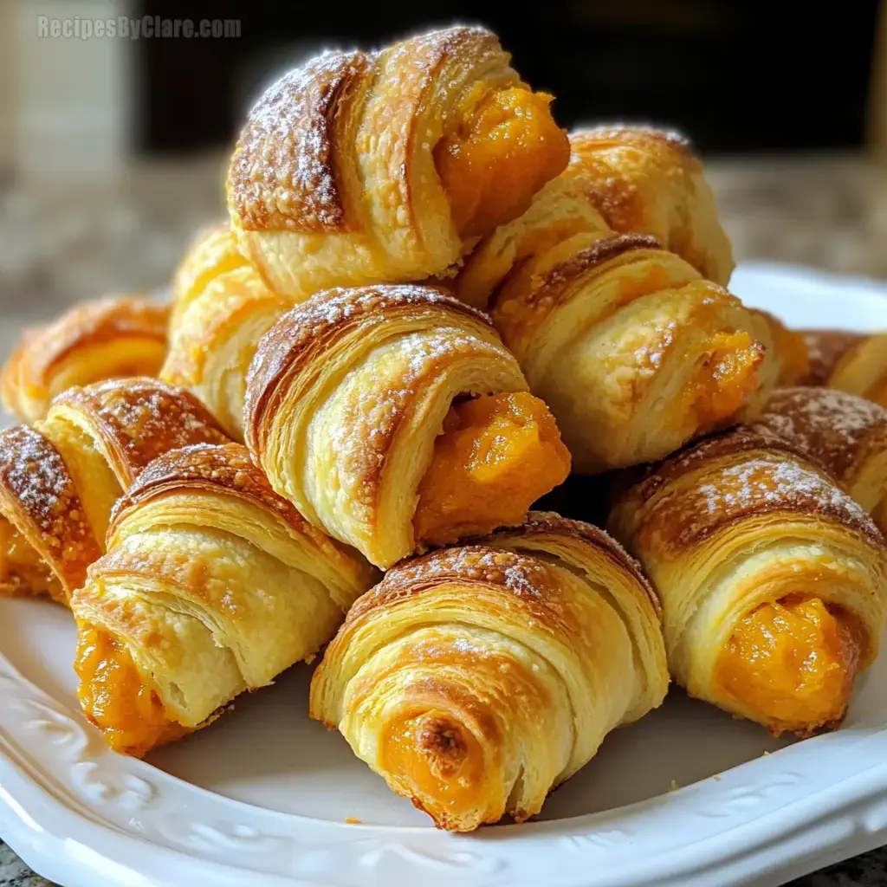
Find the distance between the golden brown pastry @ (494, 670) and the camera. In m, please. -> The depth is 0.304 metres.
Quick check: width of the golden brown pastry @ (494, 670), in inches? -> Just about 2.5 inches.
